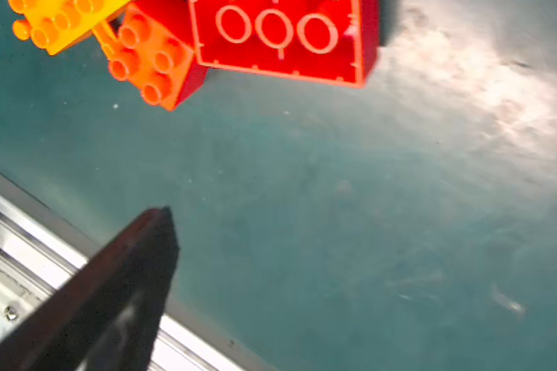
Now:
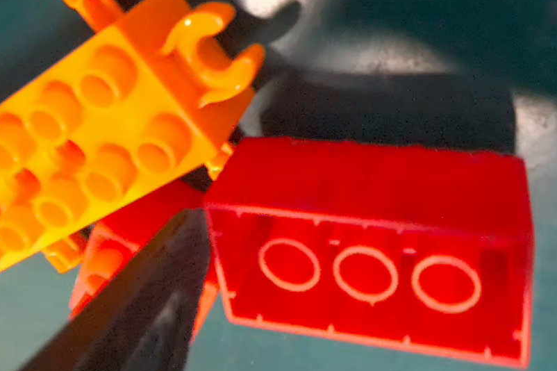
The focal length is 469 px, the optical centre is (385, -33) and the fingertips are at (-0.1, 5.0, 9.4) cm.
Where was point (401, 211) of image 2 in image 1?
out of view
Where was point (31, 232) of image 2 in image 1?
[96, 2]
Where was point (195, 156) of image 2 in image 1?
out of view
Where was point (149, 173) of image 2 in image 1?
out of view
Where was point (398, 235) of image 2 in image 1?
out of view
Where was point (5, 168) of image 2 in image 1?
out of view
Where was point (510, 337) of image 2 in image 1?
[349, 66]
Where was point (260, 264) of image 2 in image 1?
[217, 24]
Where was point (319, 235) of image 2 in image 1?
[249, 1]
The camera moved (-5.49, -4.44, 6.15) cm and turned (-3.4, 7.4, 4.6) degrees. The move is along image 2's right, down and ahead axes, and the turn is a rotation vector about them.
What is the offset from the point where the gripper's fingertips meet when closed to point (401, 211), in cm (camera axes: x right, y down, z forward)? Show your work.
Match in image 1: out of view, so can't triangulate
Estimated depth ≈ 8.8 cm
Right of the camera ≈ 0.3 cm
Down from the camera ≈ 4.3 cm
Offset = (right, down, depth) - fingertips = (0.3, 4.3, 8.8) - (-0.1, 5.0, 9.4) = (0.4, -0.7, -0.6) cm
Would the fingertips close on that exact spot? yes
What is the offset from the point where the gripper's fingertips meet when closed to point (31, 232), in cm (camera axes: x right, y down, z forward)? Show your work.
Match in image 1: (96, 2)
Lens distortion: small
Without the rotation = (96, 2) rotated by (3.4, -7.4, -4.6) degrees = (9, 4)
Disparity in y = 4 - 232 = -228 px
Pixels from centre = 4 - (-33) = 37 px
Depth = (focal length * move down - pixels from centre * move ahead) / disparity = (469 * (-4.44) - 37 * 6.15) / (-228) = (-2082.36 - 227.55) / (-228) = -2309.91 / (-228) = 10.1 cm
Right of the camera ≈ -7.7 cm
Down from the camera ≈ 5.4 cm
Offset = (right, down, depth) - fingertips = (-7.7, 5.4, 10.1) - (-0.1, 5.0, 9.4) = (-7.6, 0.4, 0.7) cm
Would the fingertips close on that exact spot? no
